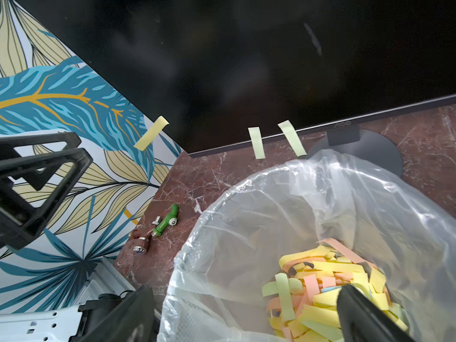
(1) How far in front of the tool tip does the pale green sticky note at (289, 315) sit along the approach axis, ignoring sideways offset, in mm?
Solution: Roughly 138 mm.
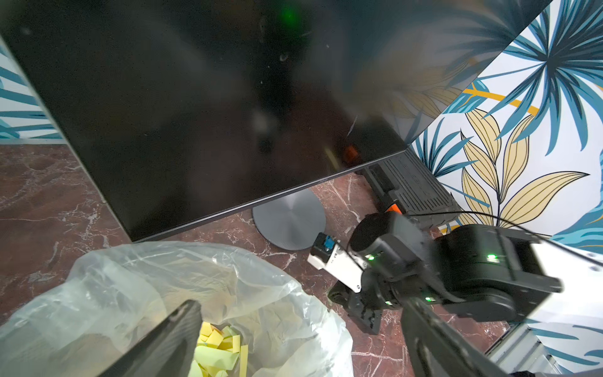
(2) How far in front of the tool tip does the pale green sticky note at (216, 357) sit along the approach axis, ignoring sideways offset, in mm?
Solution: Roughly 103 mm.
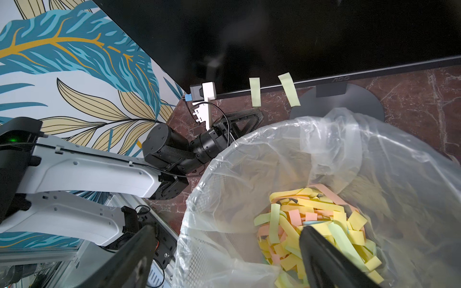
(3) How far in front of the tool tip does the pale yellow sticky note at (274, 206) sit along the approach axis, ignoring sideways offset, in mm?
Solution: Roughly 168 mm.
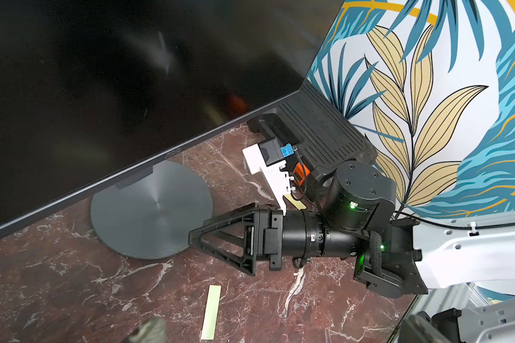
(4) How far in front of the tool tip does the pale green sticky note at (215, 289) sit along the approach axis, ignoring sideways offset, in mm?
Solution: Roughly 237 mm.
